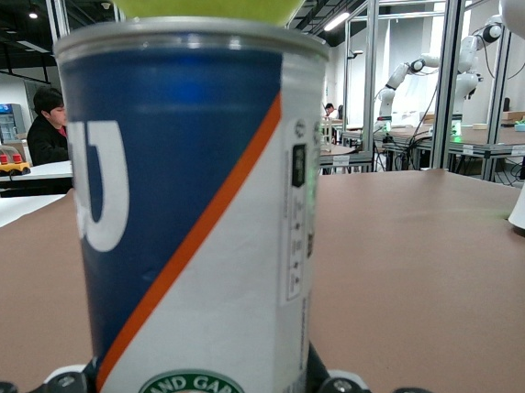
Q: Distance from the end of the fingers to the can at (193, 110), please.
1) 12.5 centimeters 2) 55.7 centimeters 3) 26.4 centimeters
A: 1) 12.5 centimeters
Q: What is the separation between the fingertips and the fuzzy yellow-green tennis ball?
1) 13.9 centimeters 2) 29.2 centimeters 3) 6.6 centimeters
A: 1) 13.9 centimeters
